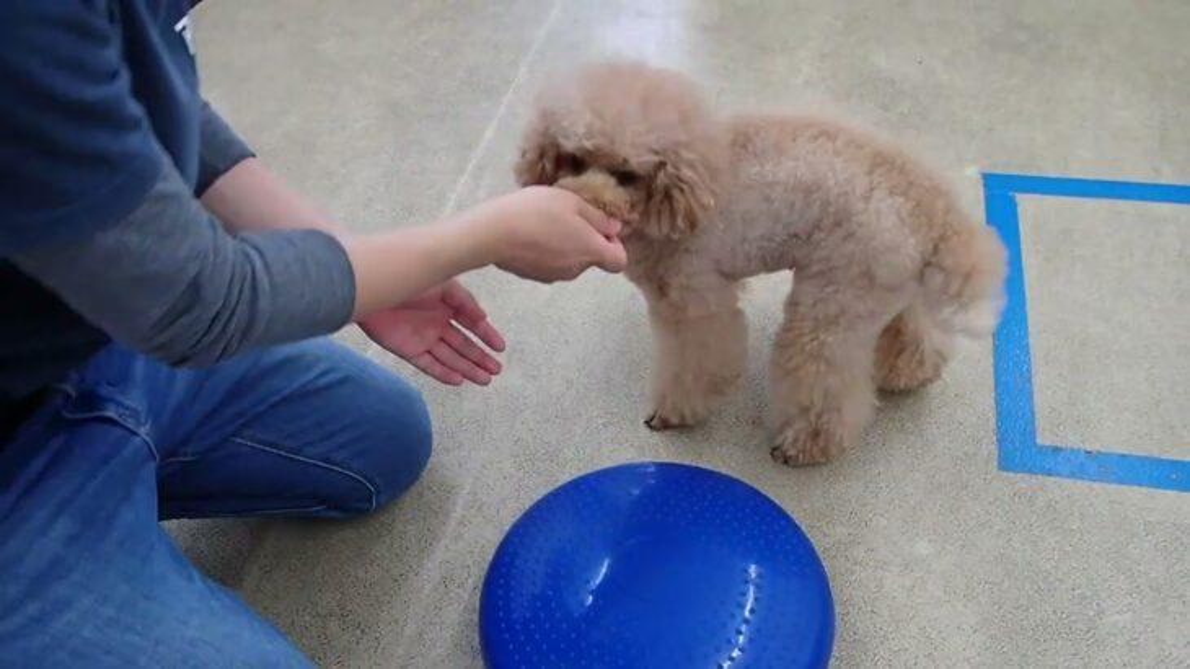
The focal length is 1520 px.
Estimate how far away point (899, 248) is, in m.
1.440
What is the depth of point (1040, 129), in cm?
202.3
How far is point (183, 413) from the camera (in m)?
1.401
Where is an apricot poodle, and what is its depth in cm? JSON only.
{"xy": [770, 224], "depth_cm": 148.6}
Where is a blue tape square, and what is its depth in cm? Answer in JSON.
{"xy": [1019, 353], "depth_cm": 170.0}
